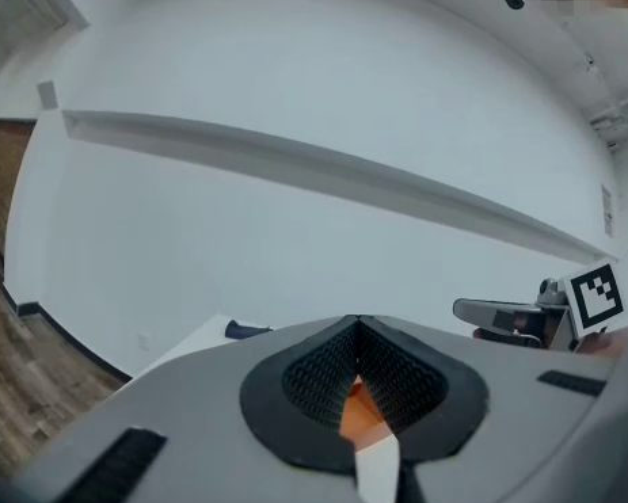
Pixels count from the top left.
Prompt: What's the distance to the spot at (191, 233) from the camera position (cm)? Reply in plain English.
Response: 99.1 centimetres from the camera.

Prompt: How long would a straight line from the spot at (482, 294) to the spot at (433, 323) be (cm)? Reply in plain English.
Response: About 38.4 centimetres apart.

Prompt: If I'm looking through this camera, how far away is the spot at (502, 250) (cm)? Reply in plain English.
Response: It's 99.1 centimetres away.

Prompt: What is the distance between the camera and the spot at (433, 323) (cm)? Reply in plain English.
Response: The depth is 101.0 centimetres.

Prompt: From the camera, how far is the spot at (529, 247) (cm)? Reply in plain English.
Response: 99.0 centimetres from the camera.

